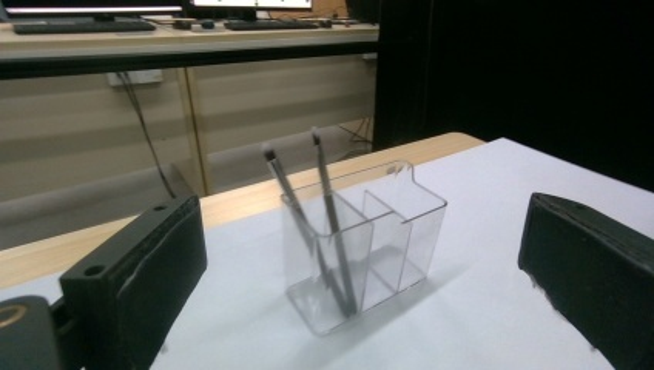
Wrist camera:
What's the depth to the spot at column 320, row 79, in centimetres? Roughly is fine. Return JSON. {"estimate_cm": 167}
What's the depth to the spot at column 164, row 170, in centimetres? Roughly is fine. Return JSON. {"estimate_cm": 160}
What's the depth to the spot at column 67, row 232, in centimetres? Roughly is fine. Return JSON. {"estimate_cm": 131}
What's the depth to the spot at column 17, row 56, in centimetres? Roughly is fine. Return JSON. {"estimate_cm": 76}
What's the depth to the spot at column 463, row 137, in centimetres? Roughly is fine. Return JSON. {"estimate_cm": 69}
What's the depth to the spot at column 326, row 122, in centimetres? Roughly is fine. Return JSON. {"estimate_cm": 182}
